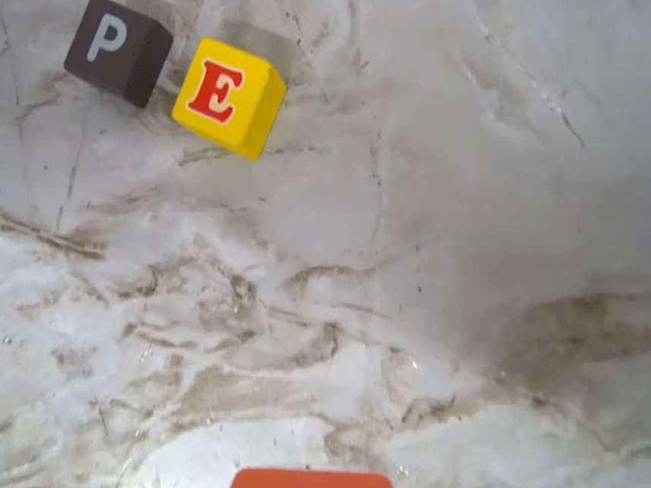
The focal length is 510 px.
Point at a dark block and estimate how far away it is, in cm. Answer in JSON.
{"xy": [122, 41], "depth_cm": 18.8}
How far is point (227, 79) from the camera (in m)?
0.172
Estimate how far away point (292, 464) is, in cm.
17.8
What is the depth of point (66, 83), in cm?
21.0
